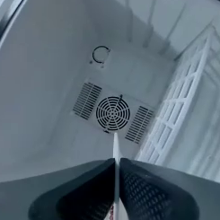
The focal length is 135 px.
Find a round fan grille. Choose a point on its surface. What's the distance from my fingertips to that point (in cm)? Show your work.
Where the fingertips would meet: at (111, 156), depth ≈ 10.7 cm
Round fan grille: at (112, 113), depth ≈ 32.1 cm
Forward = object depth − fingertip depth = 32.1 − 10.7 = 21.4 cm
Right of the fingertips ≈ -1.0 cm
Down from the fingertips ≈ -0.3 cm
Distance = √(forward² + right² + down²) = √(21.4² + (-1.0)² + (-0.3)²) = 21.4 cm
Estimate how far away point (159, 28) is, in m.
0.212
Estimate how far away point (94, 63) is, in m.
0.335
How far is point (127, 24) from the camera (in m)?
0.243
